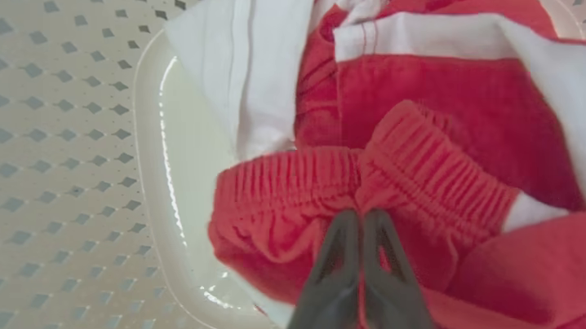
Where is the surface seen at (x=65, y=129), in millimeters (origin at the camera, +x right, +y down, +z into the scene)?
(-93, -14, 188)

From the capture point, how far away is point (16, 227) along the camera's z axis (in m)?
0.16

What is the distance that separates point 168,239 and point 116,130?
0.07 meters

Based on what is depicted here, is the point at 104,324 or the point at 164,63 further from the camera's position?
the point at 164,63

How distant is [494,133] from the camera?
131 mm

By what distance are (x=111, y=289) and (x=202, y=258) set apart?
59 millimetres

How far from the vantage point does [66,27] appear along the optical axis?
0.608ft

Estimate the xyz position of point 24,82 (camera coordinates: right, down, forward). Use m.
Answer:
(-0.098, -0.030, 0.170)

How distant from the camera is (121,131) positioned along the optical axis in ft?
0.72

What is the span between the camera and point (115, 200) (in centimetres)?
21.0

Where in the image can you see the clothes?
[472,127]

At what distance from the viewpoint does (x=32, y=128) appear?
17.2 cm

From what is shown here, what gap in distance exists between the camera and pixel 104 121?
8.22 inches

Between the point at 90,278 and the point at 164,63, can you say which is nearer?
the point at 90,278

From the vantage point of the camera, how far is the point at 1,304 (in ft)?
0.50

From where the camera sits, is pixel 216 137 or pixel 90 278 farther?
pixel 216 137

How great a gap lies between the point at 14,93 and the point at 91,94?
3.7 centimetres

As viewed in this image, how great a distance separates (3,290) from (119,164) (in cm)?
7.8
